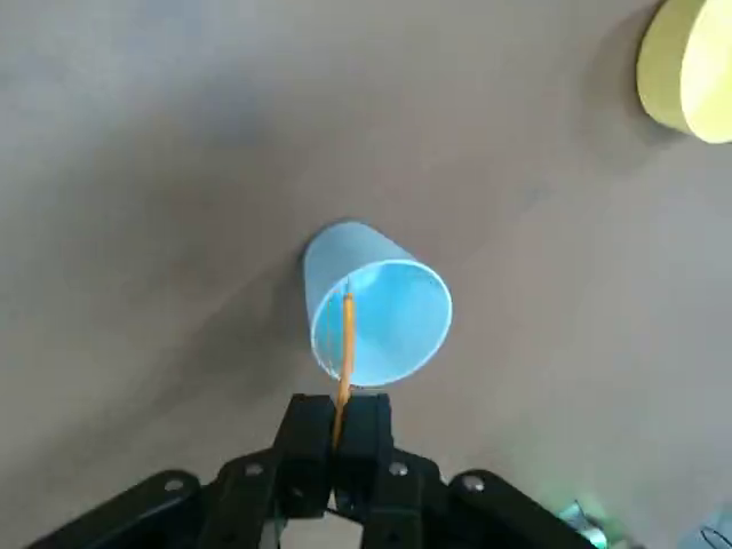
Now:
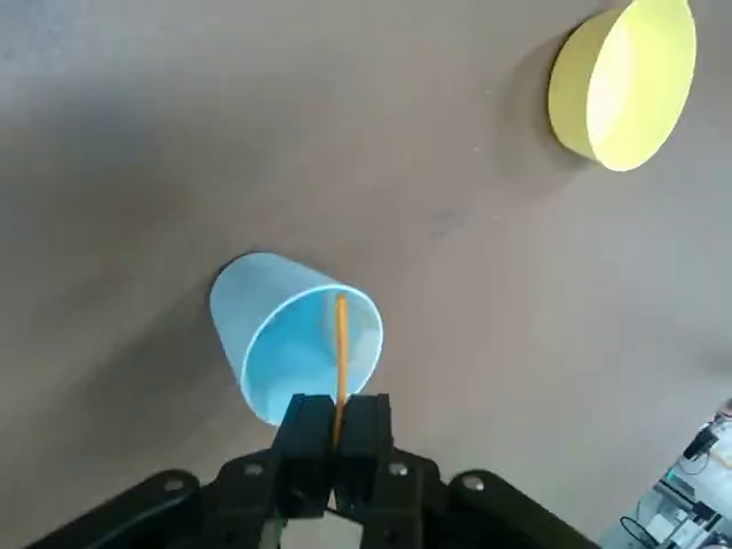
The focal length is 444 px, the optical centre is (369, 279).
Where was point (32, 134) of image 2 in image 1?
[167, 110]
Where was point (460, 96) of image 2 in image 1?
[545, 71]
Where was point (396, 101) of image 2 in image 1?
[481, 76]
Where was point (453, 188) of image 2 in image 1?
[535, 163]
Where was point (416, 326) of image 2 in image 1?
[493, 301]
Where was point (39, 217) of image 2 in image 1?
[168, 184]
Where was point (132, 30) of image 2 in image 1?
[249, 15]
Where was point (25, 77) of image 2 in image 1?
[165, 61]
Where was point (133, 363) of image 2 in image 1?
[236, 319]
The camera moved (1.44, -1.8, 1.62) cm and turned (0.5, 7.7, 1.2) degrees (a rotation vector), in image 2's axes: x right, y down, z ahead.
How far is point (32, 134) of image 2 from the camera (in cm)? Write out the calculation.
Match in image 1: (167, 110)
Lens distortion: small
Corrected for the turn = (167, 110) rotated by (-0.5, -7.7, -1.2) degrees = (87, 107)
Shift in x = 87 - 32 = 55 px
Pixels from centre = 87 - 369 = -282 px
Depth = (focal length * move right - pixels from centre * move ahead) / shift = (444 * 1.44 - (-282) * 1.62) / 55 = (639.36 - (-456.84)) / 55 = 1096.2 / 55 = 19.9 cm
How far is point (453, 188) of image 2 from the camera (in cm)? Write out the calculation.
Match in image 1: (535, 163)
Lens distortion: small
Corrected for the turn = (535, 163) rotated by (-0.5, -7.7, -1.2) degrees = (467, 169)
Shift in y = 169 - 188 = -19 px
Pixels from centre = 169 - 279 = -110 px
Depth = (focal length * move down - pixels from centre * move ahead) / shift = (444 * (-1.8) - (-110) * 1.62) / (-19) = (-799.2 - (-178.2)) / (-19) = -621 / (-19) = 32.7 cm
